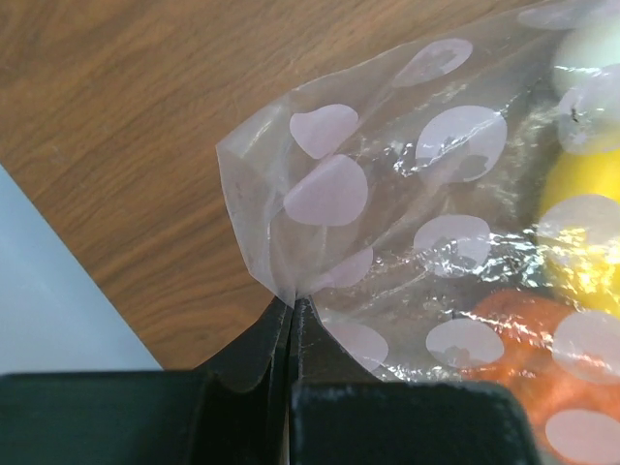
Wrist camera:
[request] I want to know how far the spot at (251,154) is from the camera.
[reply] About 20.3 cm.
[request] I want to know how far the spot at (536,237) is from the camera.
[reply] About 17.1 cm.
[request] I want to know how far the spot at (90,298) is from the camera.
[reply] About 26.8 cm.
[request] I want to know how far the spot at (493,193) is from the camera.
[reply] About 17.9 cm.
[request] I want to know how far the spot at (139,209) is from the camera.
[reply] About 23.1 cm.
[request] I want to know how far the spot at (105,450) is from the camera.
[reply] About 2.9 cm.
